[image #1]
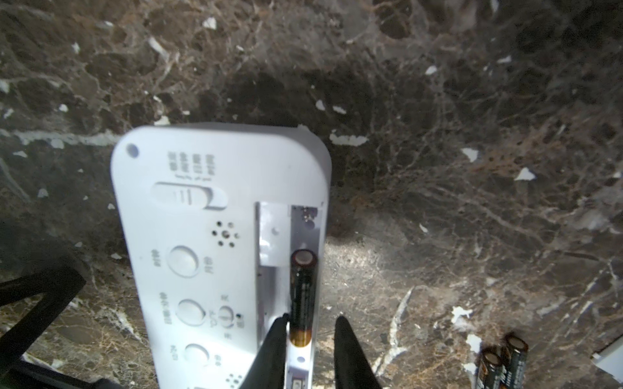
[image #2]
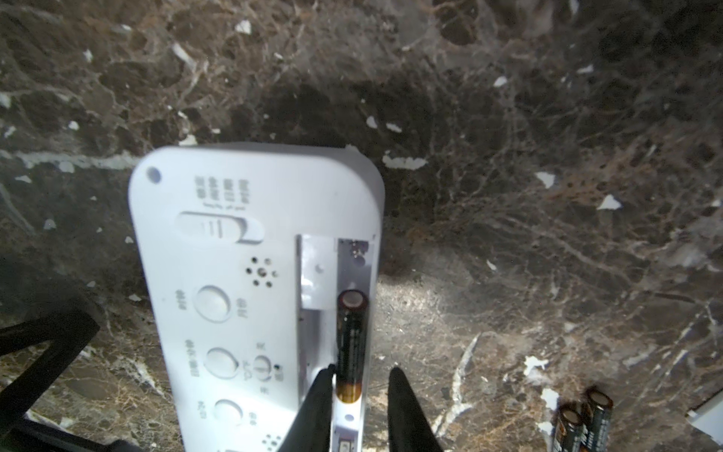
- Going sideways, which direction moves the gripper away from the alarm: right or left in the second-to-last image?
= right
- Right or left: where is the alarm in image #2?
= left
